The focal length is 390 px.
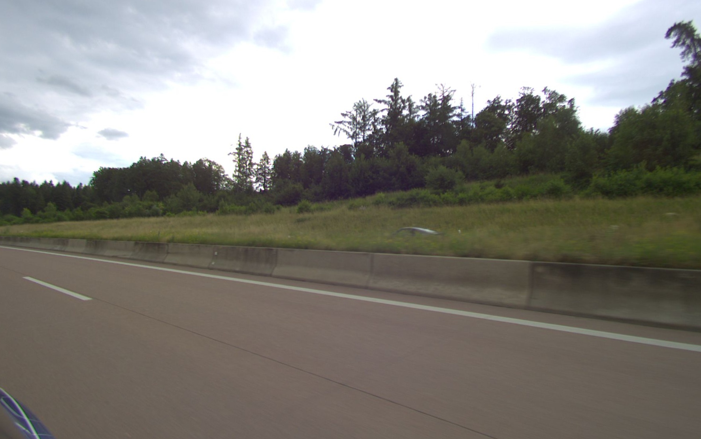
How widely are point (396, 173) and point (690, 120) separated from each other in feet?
123

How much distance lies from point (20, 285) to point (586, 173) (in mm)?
47612

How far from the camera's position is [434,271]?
8185 mm

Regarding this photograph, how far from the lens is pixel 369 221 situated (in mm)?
43755

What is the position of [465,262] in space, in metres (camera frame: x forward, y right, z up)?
(7.78, 2.24, -0.81)

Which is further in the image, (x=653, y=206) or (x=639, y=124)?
(x=639, y=124)

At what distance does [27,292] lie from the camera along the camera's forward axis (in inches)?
355

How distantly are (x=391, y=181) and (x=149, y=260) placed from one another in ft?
177

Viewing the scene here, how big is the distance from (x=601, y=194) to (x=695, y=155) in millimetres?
12876

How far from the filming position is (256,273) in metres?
11.7

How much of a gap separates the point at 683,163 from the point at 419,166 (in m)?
38.9

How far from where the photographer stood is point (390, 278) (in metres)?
8.84

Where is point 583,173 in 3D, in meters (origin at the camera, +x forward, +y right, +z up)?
(43.13, 24.90, 4.74)

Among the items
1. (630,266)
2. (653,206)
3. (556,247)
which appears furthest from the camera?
(653,206)

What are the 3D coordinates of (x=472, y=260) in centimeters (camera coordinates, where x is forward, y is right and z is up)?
(770, 236, -77)

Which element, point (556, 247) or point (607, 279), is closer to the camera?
point (607, 279)

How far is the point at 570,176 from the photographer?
44954 millimetres

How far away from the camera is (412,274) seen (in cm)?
851

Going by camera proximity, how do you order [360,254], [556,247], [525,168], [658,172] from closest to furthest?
1. [556,247]
2. [360,254]
3. [658,172]
4. [525,168]

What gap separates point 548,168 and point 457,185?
40.5ft

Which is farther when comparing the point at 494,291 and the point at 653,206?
the point at 653,206

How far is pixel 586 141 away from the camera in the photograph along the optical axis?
1715 inches

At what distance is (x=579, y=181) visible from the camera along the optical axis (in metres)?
43.1
